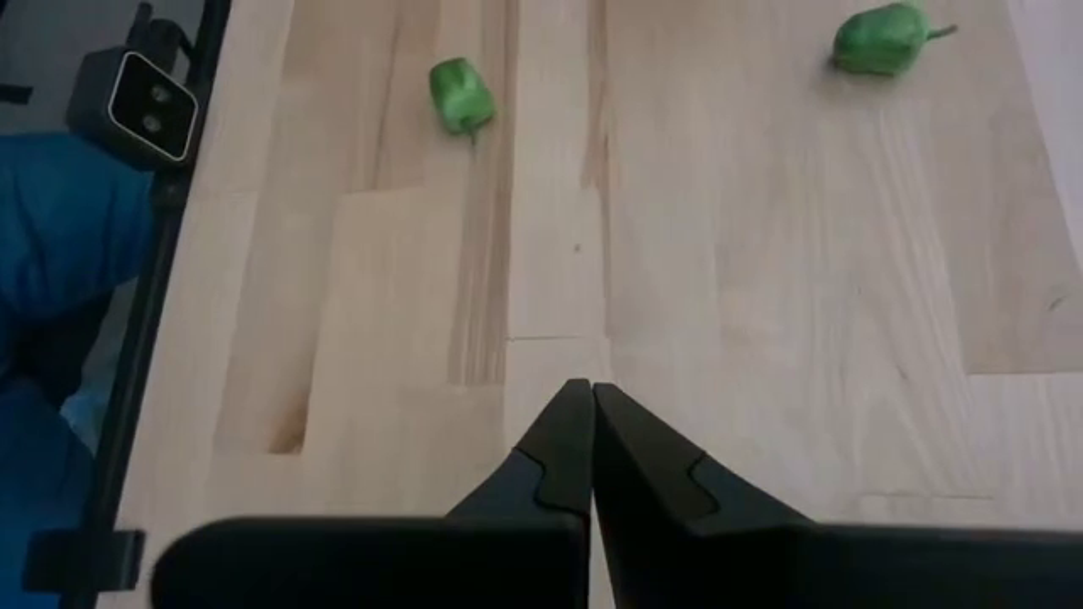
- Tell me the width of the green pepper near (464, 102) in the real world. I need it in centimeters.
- 2.6 centimeters
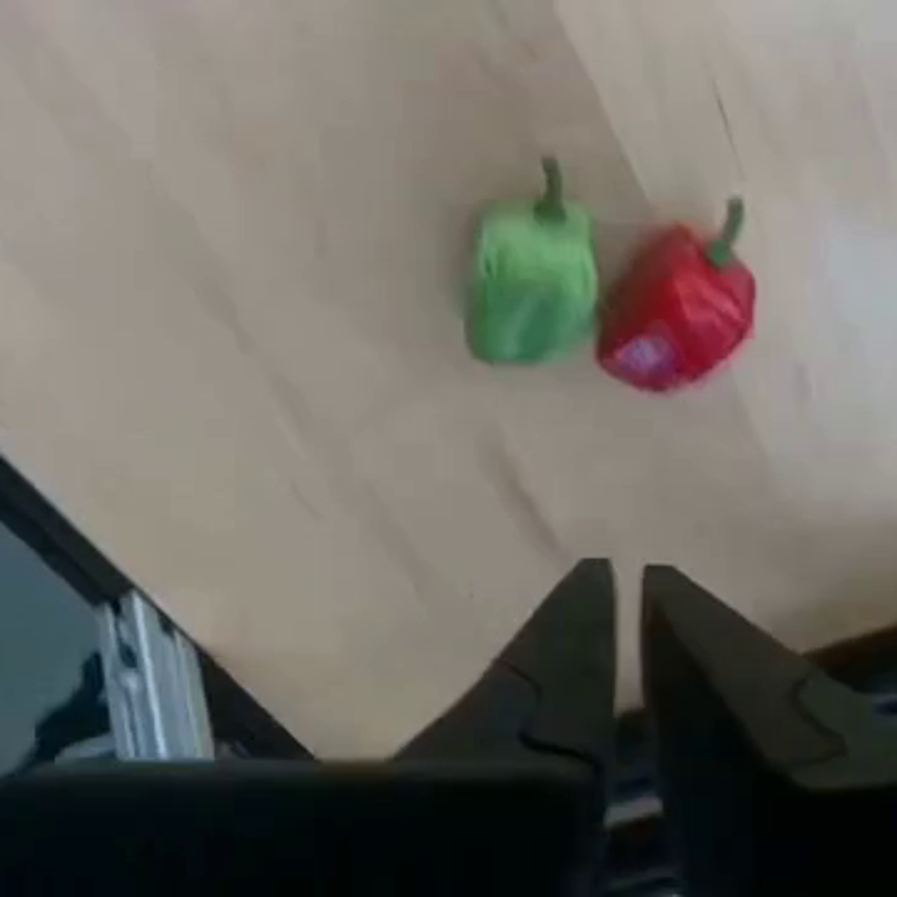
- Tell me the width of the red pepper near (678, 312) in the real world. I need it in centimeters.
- 3.5 centimeters
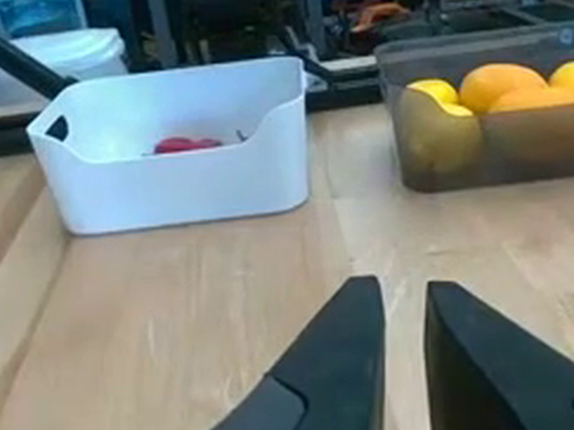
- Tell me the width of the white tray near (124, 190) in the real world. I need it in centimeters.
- 18.4 centimeters
